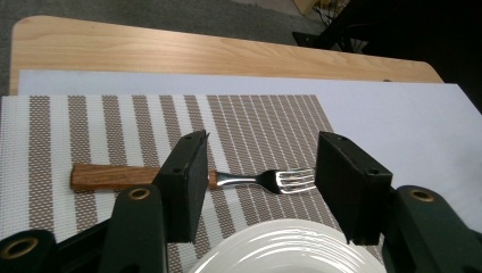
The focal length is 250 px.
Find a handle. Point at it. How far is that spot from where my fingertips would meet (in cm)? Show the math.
Where the fingertips would meet: at (262, 153), depth ~ 11.4 cm
Handle: at (91, 176), depth ~ 16.2 cm
Ahead = object depth - fingertip depth = 16.2 - 11.4 = 4.8 cm
Right of the fingertips ~ -10.8 cm
Down from the fingertips ~ 1.9 cm
Distance = sqrt(ahead**2 + right**2 + down**2) = sqrt(4.8**2 + (-10.8)**2 + 1.9**2) = 12.0 cm
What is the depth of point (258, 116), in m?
0.260
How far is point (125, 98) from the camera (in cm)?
20.8
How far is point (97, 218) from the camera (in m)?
0.159
